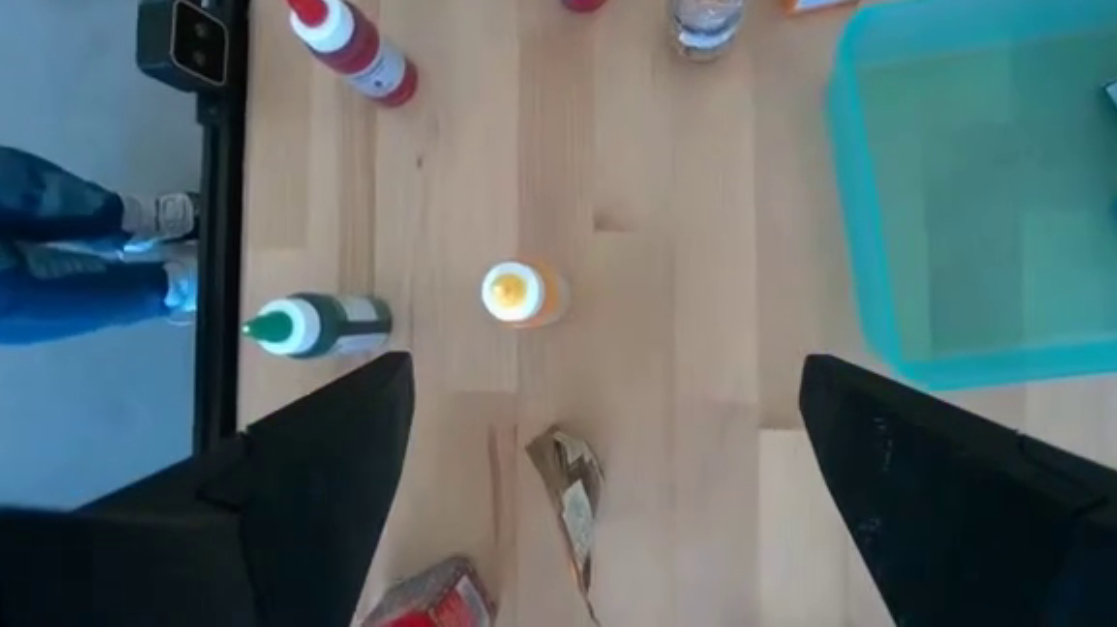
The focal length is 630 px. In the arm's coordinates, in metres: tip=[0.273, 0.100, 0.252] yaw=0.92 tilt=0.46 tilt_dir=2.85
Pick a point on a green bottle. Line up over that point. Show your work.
Green bottle: pixel (310, 326)
Spot straight below the gripper: (651, 338)
Offset right in the image ≈ -0.163 m
Offset up in the image ≈ 0.006 m
Image right, in the arm's axes = (cos(yaw), sin(yaw)) = (cos(0.92), sin(0.92)) = (0.606, 0.796)
Image up, in the arm's axes = (-sin(yaw), cos(yaw)) = (-0.796, 0.606)
Move = offset right × image right + offset up × image up = -0.163 × (0.606, 0.796) + 0.006 × (-0.796, 0.606) = (-0.104, -0.126) m
Goal = tip + move = (0.273, 0.100) + (-0.104, -0.126) = (0.169, -0.026) m
Distance to move = √((-0.104)² + (-0.126)²) = 0.163 m
Lined up before the move (within 0.02 m)? 0.163 ≥ 0.02, so no
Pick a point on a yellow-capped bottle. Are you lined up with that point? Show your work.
Yellow-capped bottle: pixel (525, 295)
Spot straight below the gripper: (651, 338)
Offset right in the image ≈ -0.054 m
Offset up in the image ≈ 0.022 m
Image right, in the arm's axes = (cos(yaw), sin(yaw)) = (cos(0.92), sin(0.92)) = (0.606, 0.796)
Image up, in the arm's axes = (-sin(yaw), cos(yaw)) = (-0.796, 0.606)
Move = offset right × image right + offset up × image up = -0.054 × (0.606, 0.796) + 0.022 × (-0.796, 0.606) = (-0.050, -0.030) m
Goal = tip + move = (0.273, 0.100) + (-0.050, -0.030) = (0.223, 0.070) m
Distance to move = √((-0.050)² + (-0.030)²) = 0.058 m
Lined up (within 0.02 m)? 0.058 ≥ 0.02, so no
